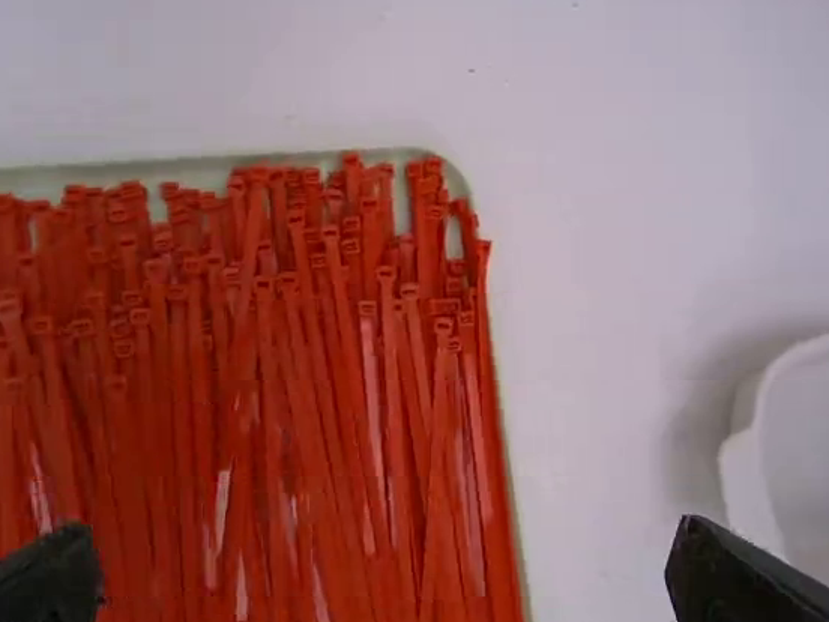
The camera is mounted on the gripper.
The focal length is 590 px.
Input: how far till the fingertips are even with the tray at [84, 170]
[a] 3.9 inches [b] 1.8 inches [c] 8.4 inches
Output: c
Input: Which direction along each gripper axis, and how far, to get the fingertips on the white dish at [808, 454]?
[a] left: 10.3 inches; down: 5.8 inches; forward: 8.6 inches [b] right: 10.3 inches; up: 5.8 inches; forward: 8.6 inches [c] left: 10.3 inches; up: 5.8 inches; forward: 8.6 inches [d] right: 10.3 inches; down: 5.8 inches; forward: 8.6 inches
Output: d
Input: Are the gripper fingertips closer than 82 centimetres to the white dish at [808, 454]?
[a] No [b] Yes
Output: b
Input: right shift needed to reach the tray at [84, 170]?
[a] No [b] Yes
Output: a
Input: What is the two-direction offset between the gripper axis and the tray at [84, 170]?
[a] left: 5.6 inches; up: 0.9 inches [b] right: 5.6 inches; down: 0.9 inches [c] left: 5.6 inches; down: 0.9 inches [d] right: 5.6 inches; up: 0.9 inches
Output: a
